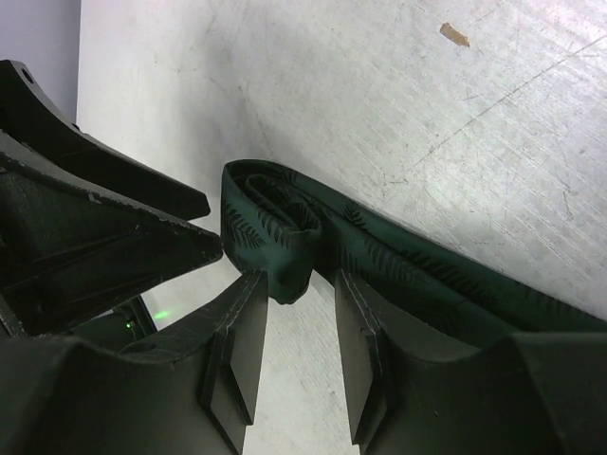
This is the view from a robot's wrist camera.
**Question:** Does pixel <349, 301> or pixel <154, 118> sit farther from the camera?
**Answer:** Checking pixel <349, 301> against pixel <154, 118>, the farther from the camera turns out to be pixel <154, 118>.

**Question:** Does pixel <273, 205> or pixel <468, 233> sit farther from the camera?
**Answer:** Checking pixel <273, 205> against pixel <468, 233>, the farther from the camera turns out to be pixel <273, 205>.

**Question:** Quick one: depth of pixel <311, 434>?
**Answer:** The distance between the lens and pixel <311, 434> is 214 millimeters.

**Question:** What is the depth value of pixel <311, 307>?
**Answer:** The distance from the camera to pixel <311, 307> is 196 millimeters.

**Question:** Estimate the camera's range to pixel <281, 100>.
**Answer:** From the look of it, pixel <281, 100> is 188 millimeters from the camera.

**Question:** Measure pixel <281, 100> to pixel <311, 307>, straight line.
**Answer:** The segment joining pixel <281, 100> and pixel <311, 307> has a length of 108 millimeters.

**Question:** What distance separates pixel <154, 118> from pixel <349, 301>?
**Answer:** Between pixel <154, 118> and pixel <349, 301>, the distance is 256 millimeters.

